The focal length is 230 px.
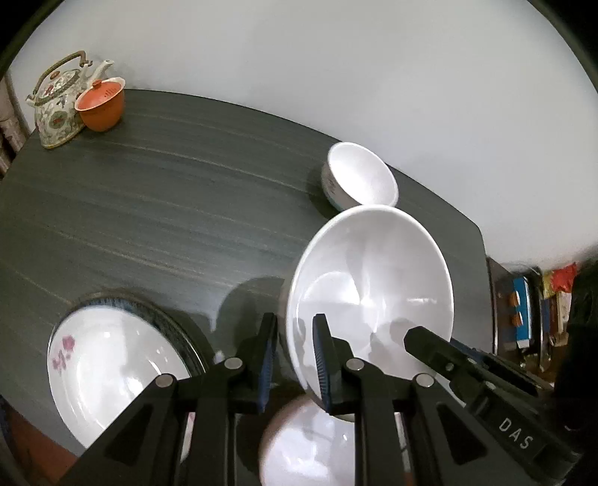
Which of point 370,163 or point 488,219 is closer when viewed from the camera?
point 370,163

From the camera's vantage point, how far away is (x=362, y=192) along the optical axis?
0.320 meters

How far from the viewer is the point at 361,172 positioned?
33.7 centimetres

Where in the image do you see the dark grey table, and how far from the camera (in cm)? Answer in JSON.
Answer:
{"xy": [168, 206], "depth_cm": 23.0}

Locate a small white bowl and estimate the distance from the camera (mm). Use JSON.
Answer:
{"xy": [359, 180], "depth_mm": 331}

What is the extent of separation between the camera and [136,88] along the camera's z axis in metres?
0.272

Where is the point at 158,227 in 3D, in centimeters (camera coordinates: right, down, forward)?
(-15.0, -3.0, 21.8)

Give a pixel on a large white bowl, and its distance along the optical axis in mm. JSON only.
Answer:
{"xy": [370, 288], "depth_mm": 164}

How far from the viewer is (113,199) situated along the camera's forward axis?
20.5 centimetres

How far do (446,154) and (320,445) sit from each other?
1.927ft

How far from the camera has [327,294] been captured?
15.8 centimetres

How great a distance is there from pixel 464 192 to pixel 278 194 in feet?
1.800

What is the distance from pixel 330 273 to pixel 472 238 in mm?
543

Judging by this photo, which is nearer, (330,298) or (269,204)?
(330,298)

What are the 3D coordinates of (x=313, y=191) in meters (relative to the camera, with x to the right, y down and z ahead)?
(0.023, -0.088, 0.311)

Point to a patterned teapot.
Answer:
[56, 101]

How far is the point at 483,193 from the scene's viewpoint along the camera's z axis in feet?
1.610

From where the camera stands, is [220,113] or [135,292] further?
[220,113]

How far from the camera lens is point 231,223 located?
25.2cm

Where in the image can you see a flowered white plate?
[108, 366]

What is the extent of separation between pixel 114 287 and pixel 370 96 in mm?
470

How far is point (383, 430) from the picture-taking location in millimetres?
44

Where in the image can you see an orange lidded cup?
(101, 107)
